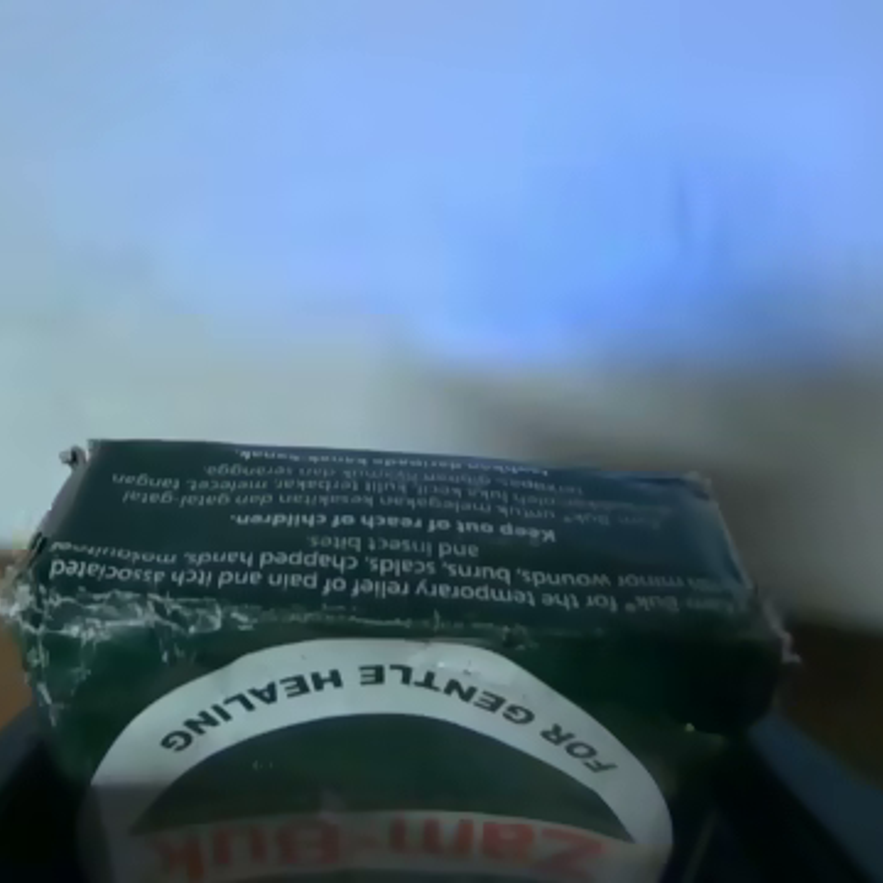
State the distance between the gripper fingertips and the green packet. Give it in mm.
36
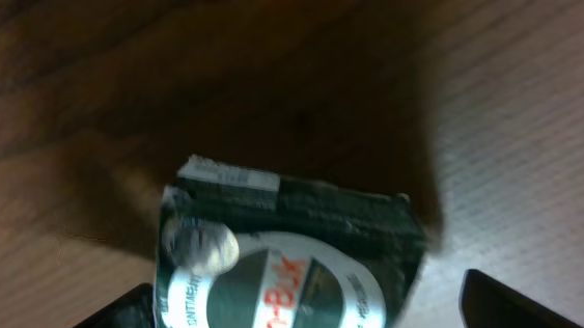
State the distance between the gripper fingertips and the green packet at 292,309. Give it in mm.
12
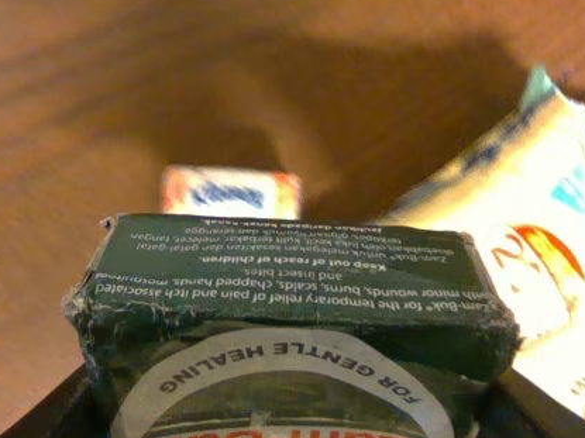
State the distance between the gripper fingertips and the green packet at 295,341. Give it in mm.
37
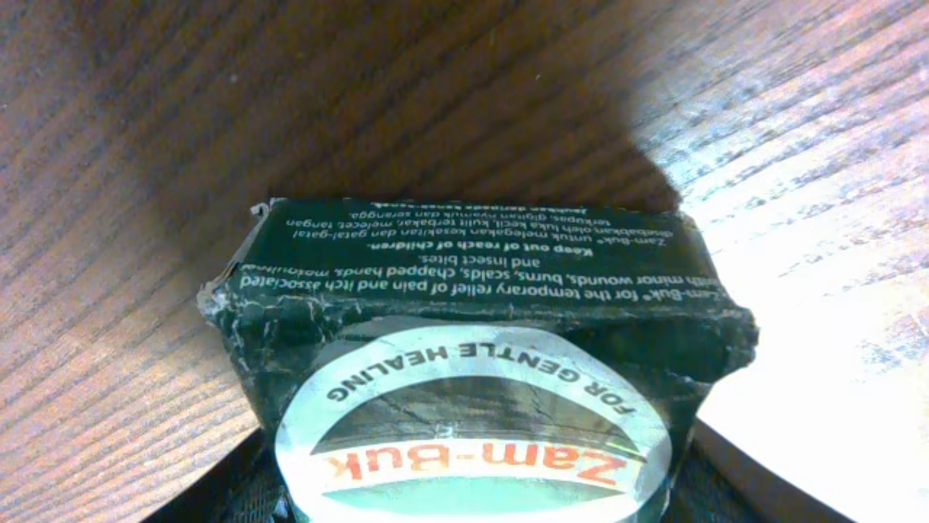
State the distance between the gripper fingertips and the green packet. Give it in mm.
48
